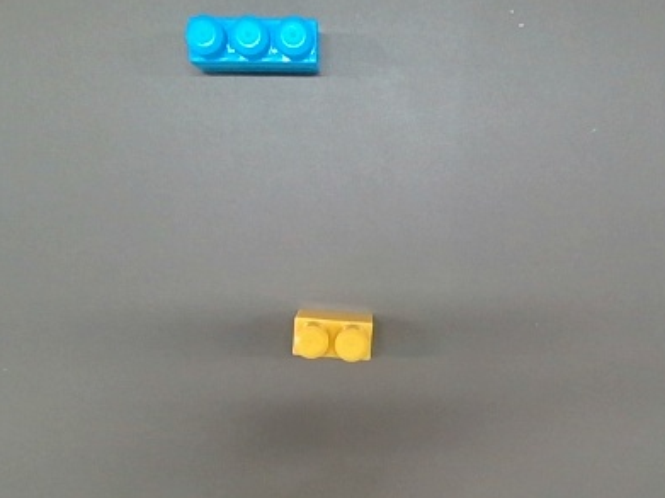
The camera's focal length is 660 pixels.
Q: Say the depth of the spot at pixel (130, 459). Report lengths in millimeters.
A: Looks like 575 mm.
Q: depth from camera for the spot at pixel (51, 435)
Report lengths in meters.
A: The depth is 0.575 m.
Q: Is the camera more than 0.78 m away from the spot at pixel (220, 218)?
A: no
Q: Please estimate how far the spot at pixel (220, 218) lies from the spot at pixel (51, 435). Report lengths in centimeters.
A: They're about 24.4 cm apart.
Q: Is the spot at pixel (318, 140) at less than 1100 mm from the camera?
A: yes
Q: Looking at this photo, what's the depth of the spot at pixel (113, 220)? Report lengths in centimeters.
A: Estimated at 55.5 cm.
